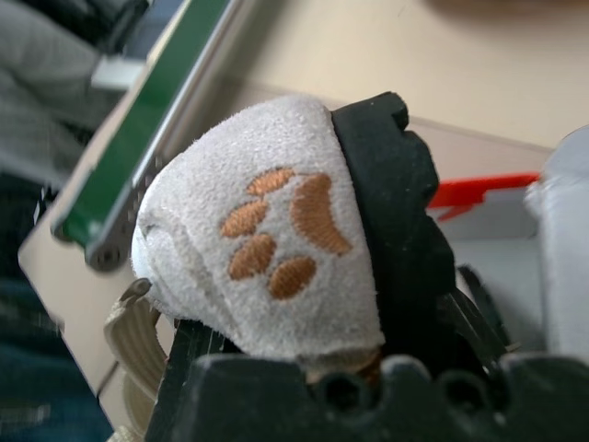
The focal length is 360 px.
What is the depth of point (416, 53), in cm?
31.8
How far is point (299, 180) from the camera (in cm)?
6.3
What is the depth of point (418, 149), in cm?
6.8
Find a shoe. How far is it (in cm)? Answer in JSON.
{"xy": [267, 276], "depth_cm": 6.1}
